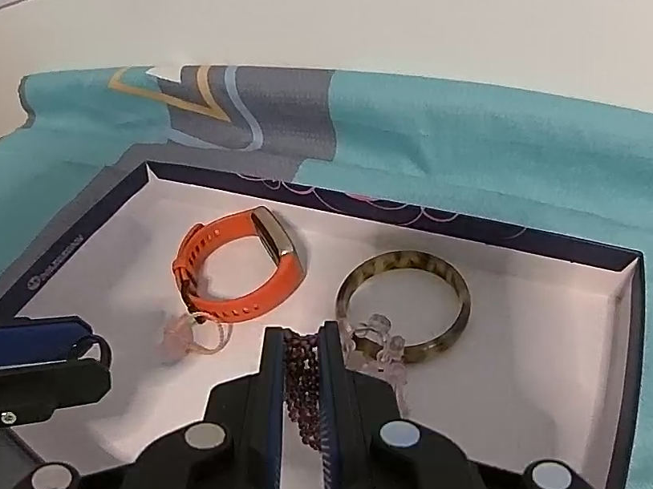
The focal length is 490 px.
Operator: Which of these two is further from the camera: the orange watch at pixel (x=260, y=224), the box at pixel (x=541, y=376)?
Robot: the orange watch
Operator: The orange watch at pixel (x=260, y=224): how wide? Use centimetres. A rough figure will do.
Robot: approx. 6cm
